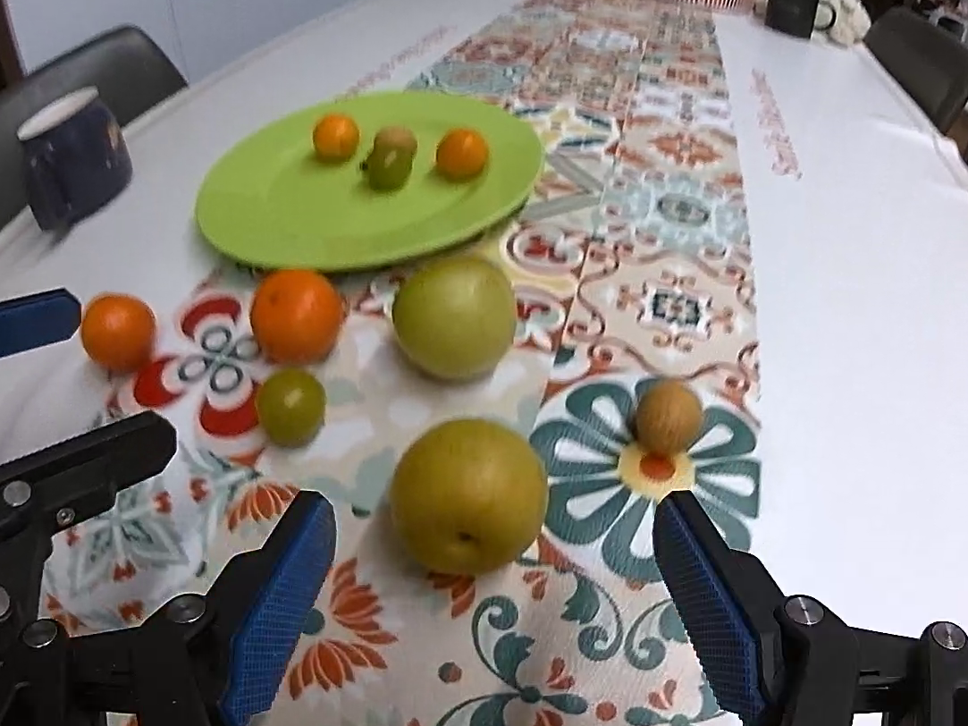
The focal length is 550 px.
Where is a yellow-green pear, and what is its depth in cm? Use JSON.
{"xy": [469, 495], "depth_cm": 14.7}
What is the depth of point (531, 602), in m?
0.167
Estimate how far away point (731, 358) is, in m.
0.237
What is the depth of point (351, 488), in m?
0.196
